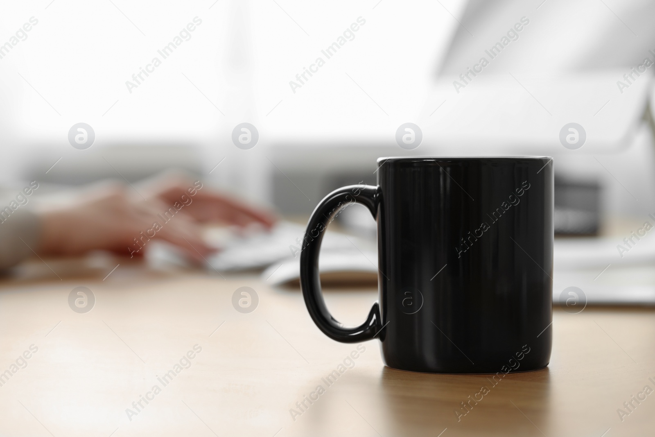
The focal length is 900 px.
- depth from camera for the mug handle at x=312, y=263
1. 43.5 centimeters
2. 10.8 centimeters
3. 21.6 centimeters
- 1.
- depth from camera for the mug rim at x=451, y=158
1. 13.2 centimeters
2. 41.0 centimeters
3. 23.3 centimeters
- 2.
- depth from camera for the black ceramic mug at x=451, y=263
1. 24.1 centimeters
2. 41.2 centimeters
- 2.
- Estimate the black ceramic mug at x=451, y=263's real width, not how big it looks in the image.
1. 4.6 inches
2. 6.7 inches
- 1.
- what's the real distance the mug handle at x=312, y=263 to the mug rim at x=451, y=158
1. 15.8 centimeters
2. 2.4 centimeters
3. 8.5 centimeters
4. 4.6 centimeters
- 3.
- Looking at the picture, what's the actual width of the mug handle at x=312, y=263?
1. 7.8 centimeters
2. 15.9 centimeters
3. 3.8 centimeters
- 3.
